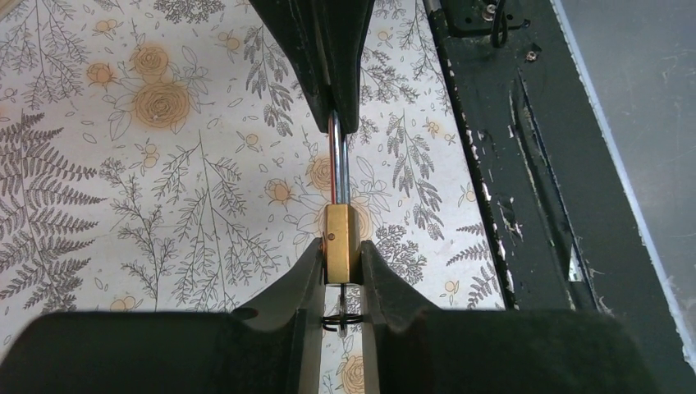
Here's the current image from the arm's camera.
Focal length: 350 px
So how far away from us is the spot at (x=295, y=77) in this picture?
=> around 29.2 cm
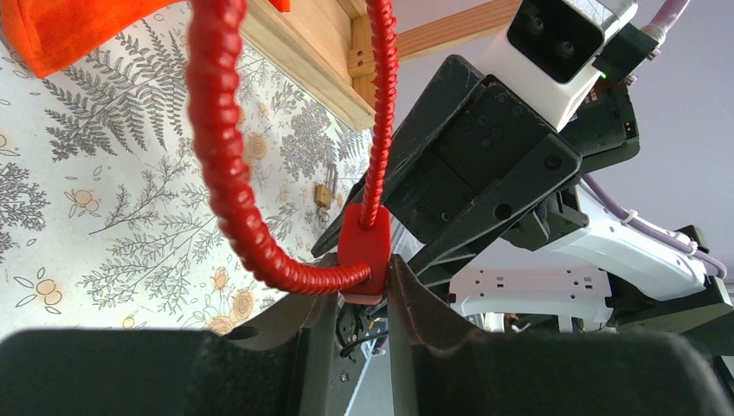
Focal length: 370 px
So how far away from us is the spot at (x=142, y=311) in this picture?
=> around 27.7 cm
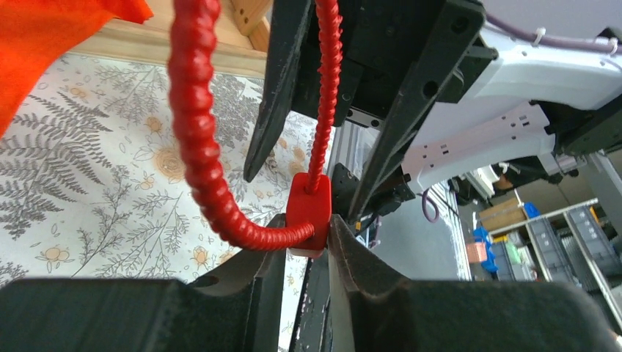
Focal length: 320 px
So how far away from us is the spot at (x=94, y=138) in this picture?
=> around 33.1 cm
